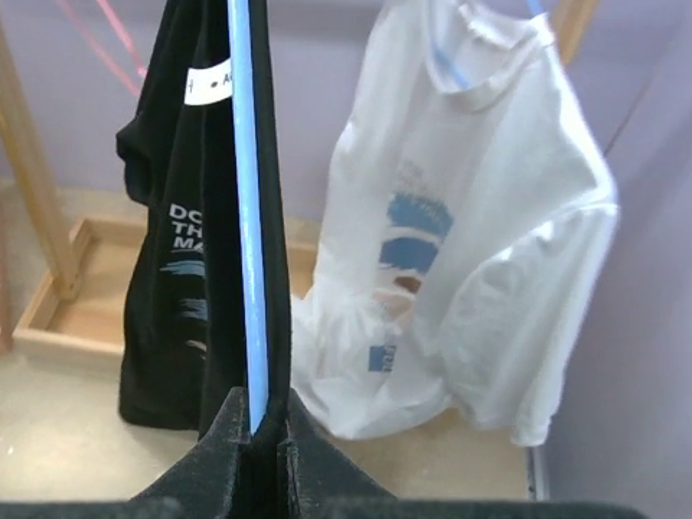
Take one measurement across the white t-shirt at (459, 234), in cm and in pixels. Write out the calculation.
Physical span ≈ 37.7 cm
Opposite edges: (399, 430), (527, 20)
Span in pixels = sqrt((527 - 399)^2 + (430 - 20)^2) = 430 px
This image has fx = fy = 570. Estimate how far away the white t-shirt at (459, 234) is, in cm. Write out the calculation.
Depth = focal length * physical span / span in pixels = 570 * 37.7 / 430 = 50.0 cm
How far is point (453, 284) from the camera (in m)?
0.496
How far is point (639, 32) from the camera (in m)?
0.619
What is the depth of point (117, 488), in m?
0.667
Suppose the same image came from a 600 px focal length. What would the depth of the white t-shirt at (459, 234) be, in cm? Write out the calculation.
Depth = focal length * physical span / span in pixels = 600 * 37.7 / 430 = 52.6 cm
